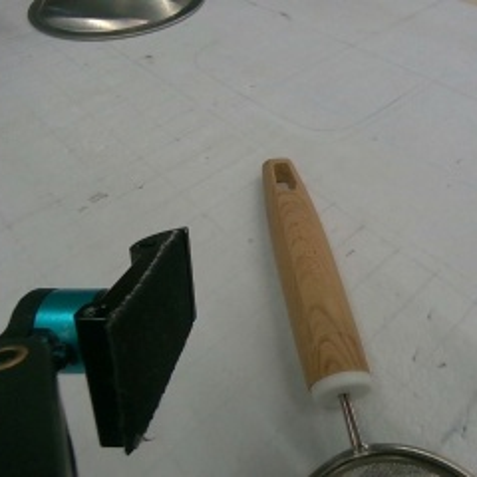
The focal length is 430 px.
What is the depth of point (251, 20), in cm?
35.0
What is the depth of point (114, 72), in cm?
29.7
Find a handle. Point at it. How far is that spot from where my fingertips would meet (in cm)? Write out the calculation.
Where the fingertips would meet: at (329, 263), depth ~ 11.2 cm
Handle: at (334, 368), depth ~ 13.4 cm
Forward = object depth - fingertip depth = 13.4 - 11.2 = 2.2 cm
Right of the fingertips ~ 0.3 cm
Down from the fingertips ~ 3.4 cm
Distance = sqrt(forward**2 + right**2 + down**2) = sqrt(2.2**2 + 0.3**2 + 3.4**2) = 4.1 cm
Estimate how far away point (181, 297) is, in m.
0.093
